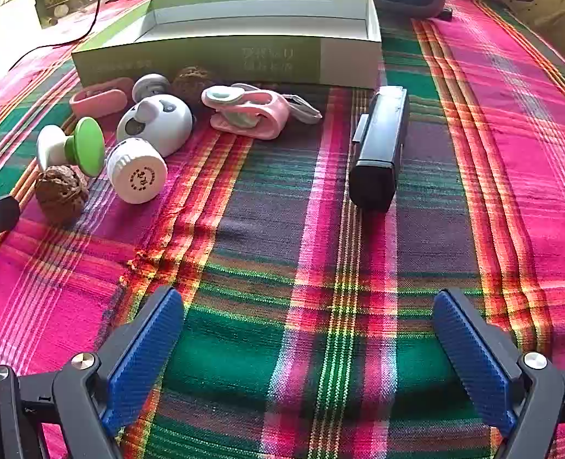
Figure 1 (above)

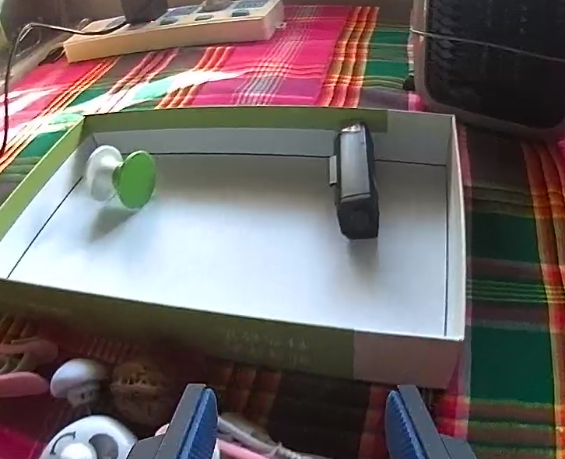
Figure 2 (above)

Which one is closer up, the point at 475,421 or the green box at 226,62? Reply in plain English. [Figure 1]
The point at 475,421, it seems.
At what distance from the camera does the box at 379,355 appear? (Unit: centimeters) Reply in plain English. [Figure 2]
16.1cm or so.
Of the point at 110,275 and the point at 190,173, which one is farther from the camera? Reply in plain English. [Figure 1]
Farther: the point at 190,173
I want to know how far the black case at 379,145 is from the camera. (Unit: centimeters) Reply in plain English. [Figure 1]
Approximately 13.2cm.
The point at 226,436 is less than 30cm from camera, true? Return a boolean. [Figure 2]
True
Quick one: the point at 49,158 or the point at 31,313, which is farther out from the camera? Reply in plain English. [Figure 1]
The point at 49,158 is farther.
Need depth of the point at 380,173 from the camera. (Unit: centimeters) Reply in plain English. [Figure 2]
It's 26.8cm away.
